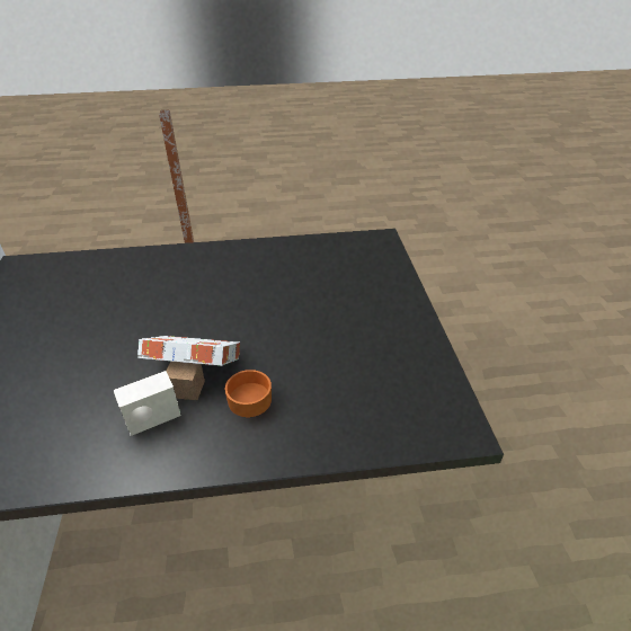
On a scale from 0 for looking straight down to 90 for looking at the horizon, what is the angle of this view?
50°.
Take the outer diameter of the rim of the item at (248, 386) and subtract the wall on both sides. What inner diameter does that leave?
0.077m.
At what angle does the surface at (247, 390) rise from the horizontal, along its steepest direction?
1°.
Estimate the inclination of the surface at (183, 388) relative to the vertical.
0°.
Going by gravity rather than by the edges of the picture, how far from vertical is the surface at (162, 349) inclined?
39°.
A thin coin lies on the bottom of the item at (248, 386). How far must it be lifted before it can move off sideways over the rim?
0.031m.
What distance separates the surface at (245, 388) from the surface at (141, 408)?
0.189m.
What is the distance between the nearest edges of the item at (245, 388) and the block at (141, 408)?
0.085m.
